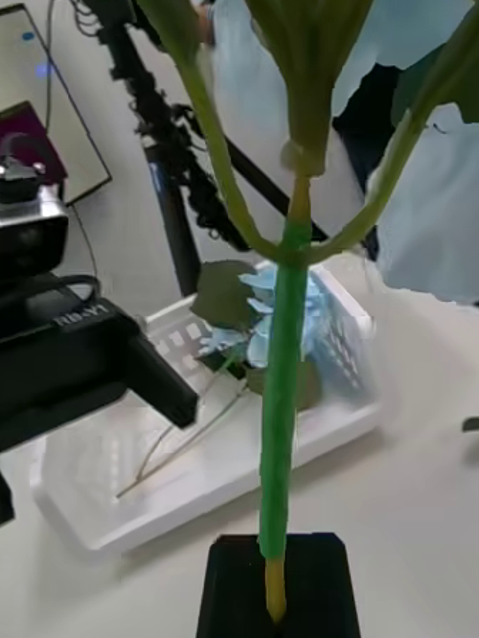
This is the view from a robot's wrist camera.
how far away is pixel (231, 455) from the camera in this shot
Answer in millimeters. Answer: approx. 636 millimeters
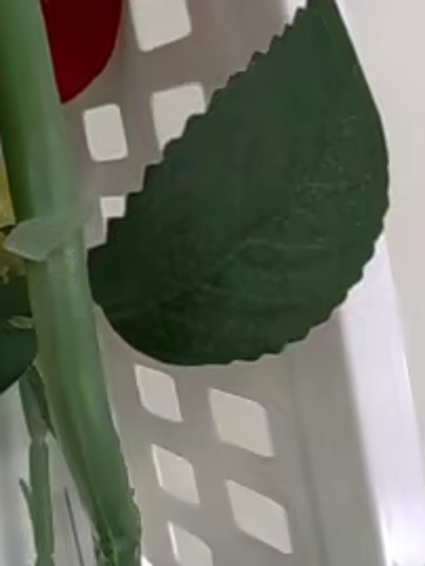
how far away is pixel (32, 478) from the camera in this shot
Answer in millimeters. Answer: approx. 240 millimeters
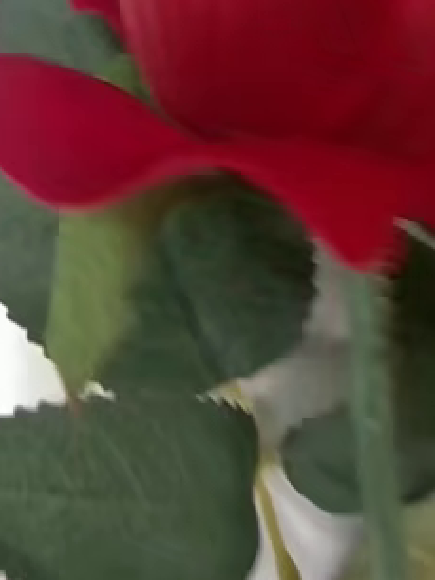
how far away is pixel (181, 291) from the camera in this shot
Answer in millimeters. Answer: approx. 106 millimeters
